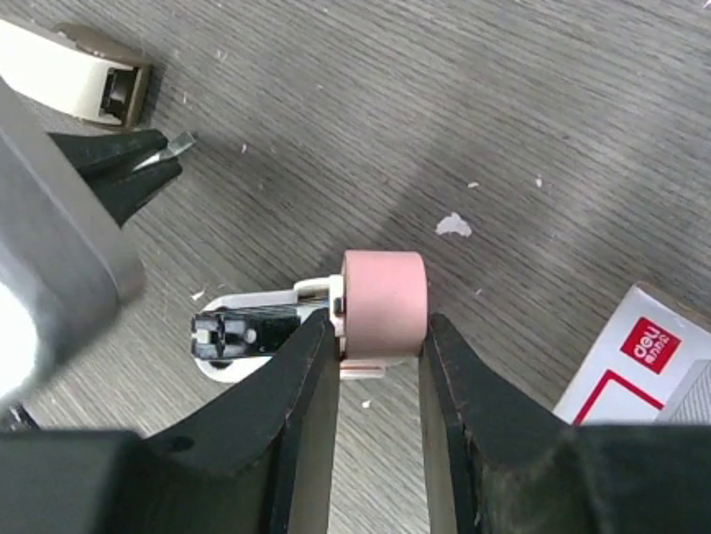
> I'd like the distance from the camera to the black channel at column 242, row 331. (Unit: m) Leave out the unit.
0.191
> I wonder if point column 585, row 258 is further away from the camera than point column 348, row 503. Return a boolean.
False
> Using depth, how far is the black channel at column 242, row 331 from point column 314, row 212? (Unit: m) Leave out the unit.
0.044
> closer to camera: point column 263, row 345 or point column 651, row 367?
point column 651, row 367
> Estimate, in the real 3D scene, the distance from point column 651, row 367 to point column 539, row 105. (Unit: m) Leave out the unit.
0.070
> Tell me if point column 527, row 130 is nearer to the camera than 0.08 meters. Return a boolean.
False
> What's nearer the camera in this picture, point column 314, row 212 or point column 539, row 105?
point column 539, row 105
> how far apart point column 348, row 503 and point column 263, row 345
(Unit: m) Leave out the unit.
0.062
